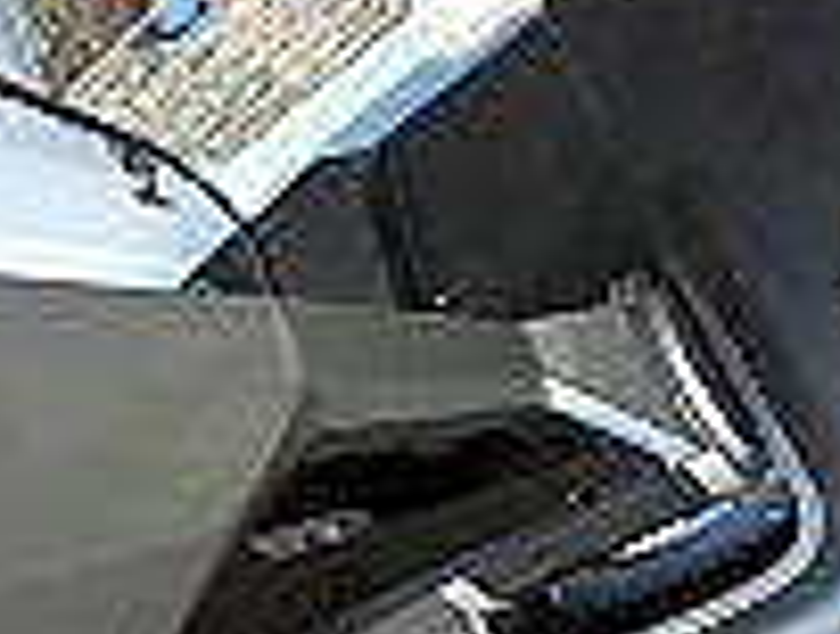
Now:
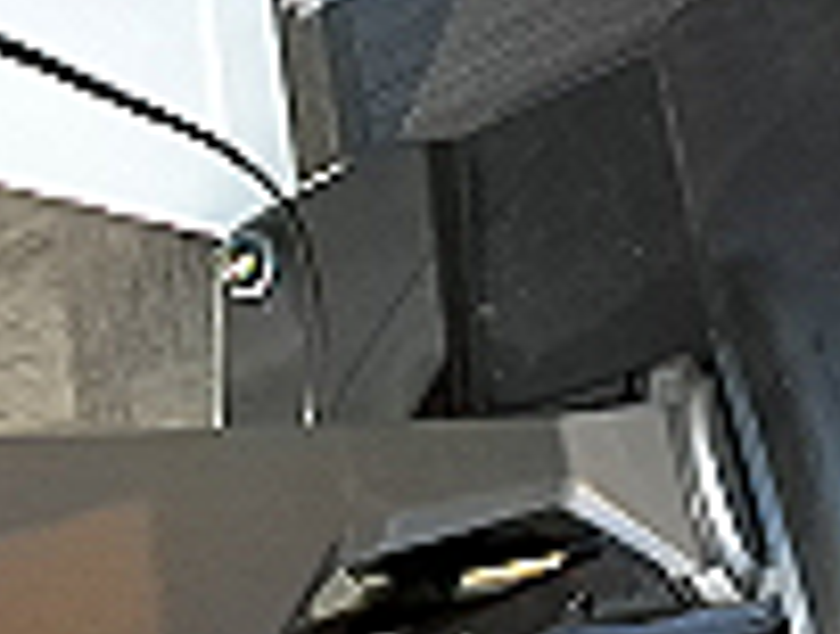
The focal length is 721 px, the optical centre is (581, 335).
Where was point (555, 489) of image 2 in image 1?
[533, 390]
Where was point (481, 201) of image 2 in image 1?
[414, 200]
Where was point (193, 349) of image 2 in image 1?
hidden
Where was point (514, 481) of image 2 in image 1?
[483, 374]
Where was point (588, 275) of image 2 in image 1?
[532, 239]
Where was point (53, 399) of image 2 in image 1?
hidden
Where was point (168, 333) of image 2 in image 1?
hidden
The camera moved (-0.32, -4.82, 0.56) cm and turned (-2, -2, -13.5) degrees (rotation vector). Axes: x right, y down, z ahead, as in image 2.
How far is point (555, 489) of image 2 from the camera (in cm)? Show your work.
In image 1: (533, 390)
Lens distortion: small
Without the rotation = (533, 390) rotated by (2, 2, 13.5) degrees = (550, 355)
Parallax in y = 355 - 489 = -134 px
Pixels from centre = 355 - 335 = 20 px
Depth = (focal length * move down - pixels from centre * move ahead) / parallax = (721 * (-4.82) - 20 * 0.56) / (-134) = (-3475.22 - 11.2) / (-134) = -3486.42 / (-134) = 26.0 cm
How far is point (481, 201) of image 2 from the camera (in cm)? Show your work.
In image 1: (414, 200)
Lens distortion: small
Without the rotation = (414, 200) rotated by (2, 2, 13.5) degrees = (478, 142)
Parallax in y = 142 - 201 = -59 px
Pixels from centre = 142 - 335 = -193 px
Depth = (focal length * move down - pixels from centre * move ahead) / parallax = (721 * (-4.82) - (-193) * 0.56) / (-59) = (-3475.22 - (-108.08)) / (-59) = -3367.14 / (-59) = 57.1 cm
